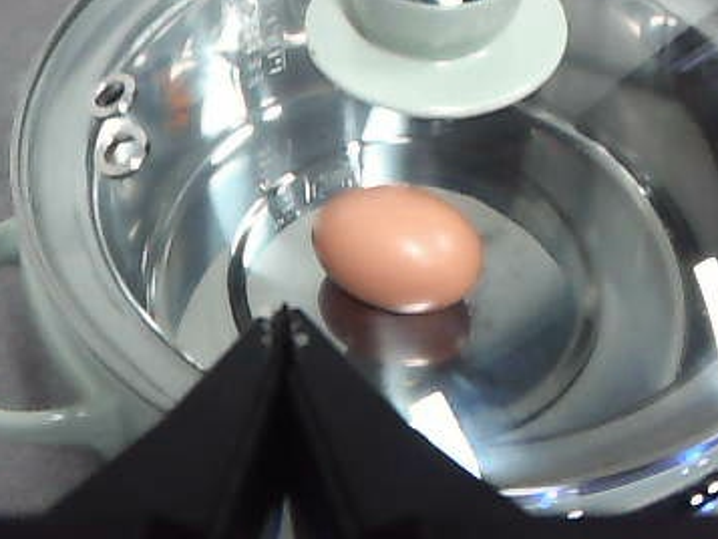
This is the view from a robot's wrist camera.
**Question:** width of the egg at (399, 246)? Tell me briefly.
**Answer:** Something like 56 mm.

